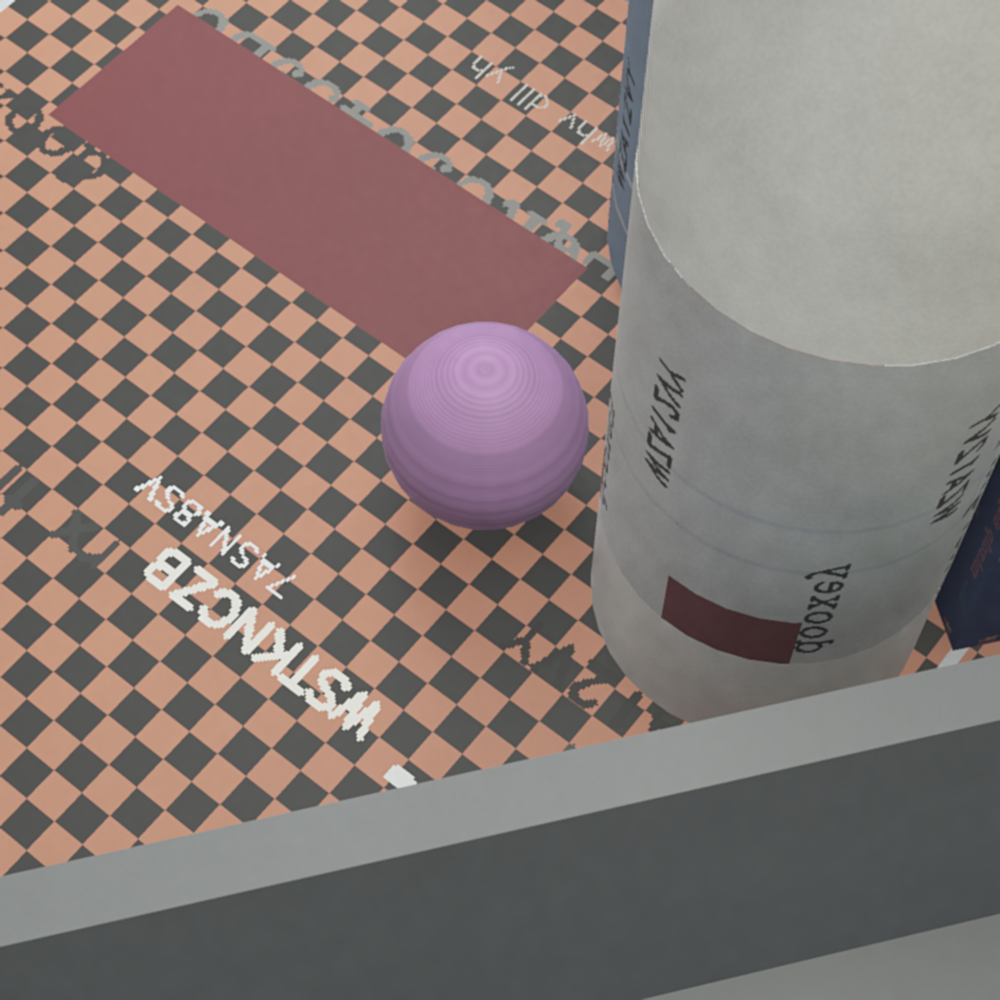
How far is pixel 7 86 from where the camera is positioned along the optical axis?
536 mm

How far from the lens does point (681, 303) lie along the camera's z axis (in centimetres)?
32.9

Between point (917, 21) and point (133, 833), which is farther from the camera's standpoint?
point (133, 833)

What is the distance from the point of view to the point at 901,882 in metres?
0.386

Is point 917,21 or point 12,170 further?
point 12,170

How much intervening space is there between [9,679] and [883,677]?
0.633ft

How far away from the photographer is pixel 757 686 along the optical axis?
1.387 feet

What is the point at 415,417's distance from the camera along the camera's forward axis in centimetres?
44.0

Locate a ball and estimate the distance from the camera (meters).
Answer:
(484,426), 0.435 meters

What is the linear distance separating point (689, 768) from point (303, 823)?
6.0 cm

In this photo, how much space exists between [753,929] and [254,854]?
0.123 meters

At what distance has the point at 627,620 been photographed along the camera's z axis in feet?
1.423

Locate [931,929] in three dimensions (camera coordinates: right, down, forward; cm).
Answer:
(9.0, 9.0, 42.2)

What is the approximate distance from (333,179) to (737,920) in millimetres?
232

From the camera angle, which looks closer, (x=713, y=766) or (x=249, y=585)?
(x=713, y=766)

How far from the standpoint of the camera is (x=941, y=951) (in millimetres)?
421

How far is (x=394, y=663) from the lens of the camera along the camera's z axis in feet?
1.492

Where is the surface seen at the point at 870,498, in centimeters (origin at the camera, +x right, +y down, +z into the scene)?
(6.5, 0.0, 35.3)
